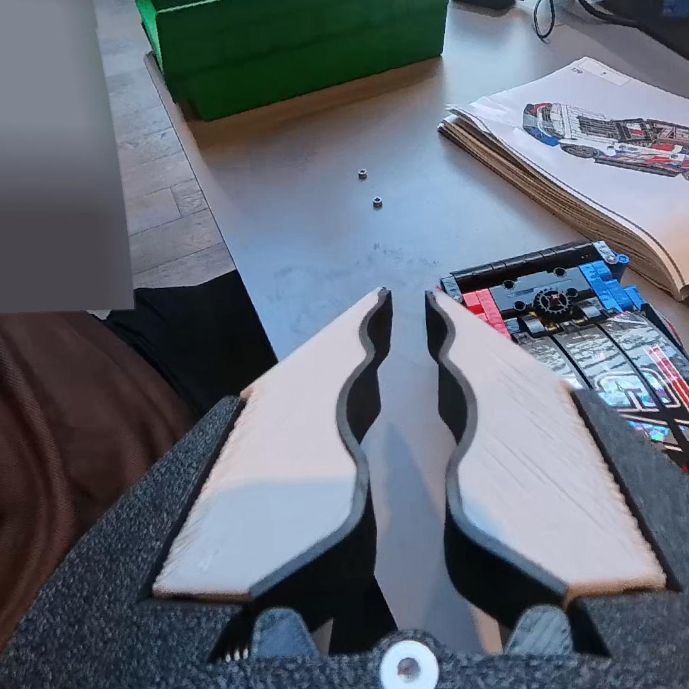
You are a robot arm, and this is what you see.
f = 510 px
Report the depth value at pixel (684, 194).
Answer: 341 millimetres
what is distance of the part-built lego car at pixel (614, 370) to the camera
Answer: 221 millimetres
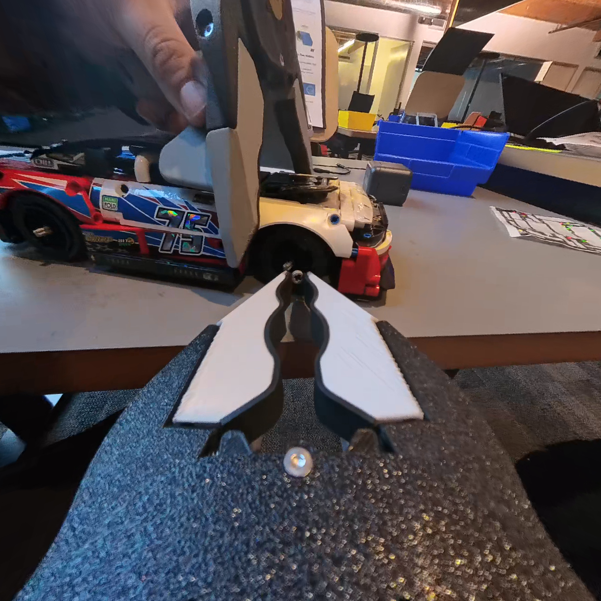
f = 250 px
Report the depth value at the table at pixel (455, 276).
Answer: 207 millimetres
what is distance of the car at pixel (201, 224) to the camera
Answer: 147 millimetres
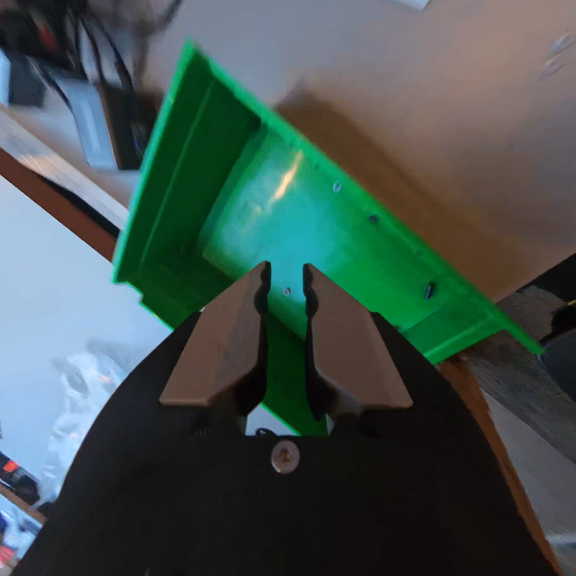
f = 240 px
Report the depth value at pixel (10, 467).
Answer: 1717 millimetres
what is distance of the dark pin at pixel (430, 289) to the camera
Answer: 244 millimetres
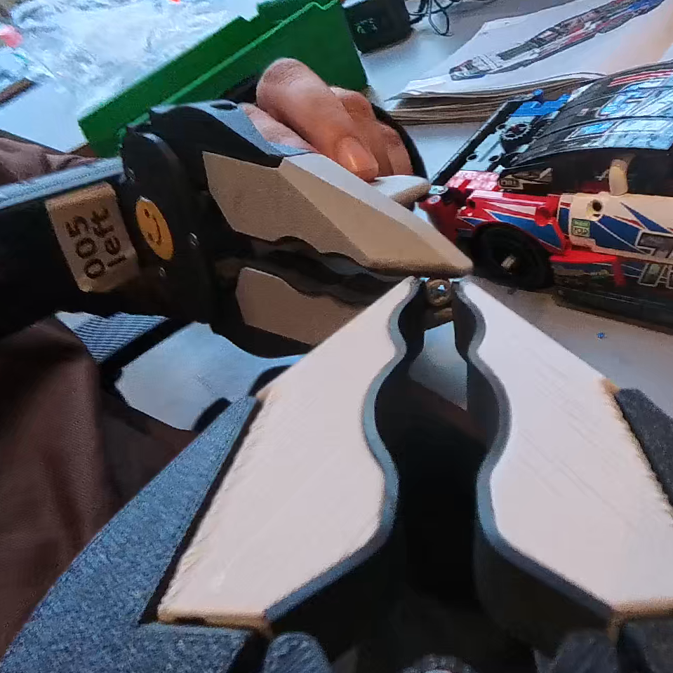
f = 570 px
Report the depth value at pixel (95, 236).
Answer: 241 millimetres
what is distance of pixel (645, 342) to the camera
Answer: 240 millimetres
